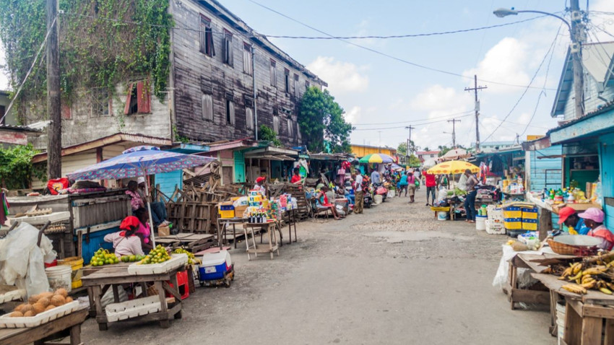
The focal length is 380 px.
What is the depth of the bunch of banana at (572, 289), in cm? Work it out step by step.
Opposite edges: (561, 285), (587, 291)
Physical size ≈ 26.3 cm
Apparent size = √((587 - 561)² + (291 - 285)²) = 27 px
Depth = focal length · physical size / apparent size = 380 · 26.3 / 27 = 370.1 cm
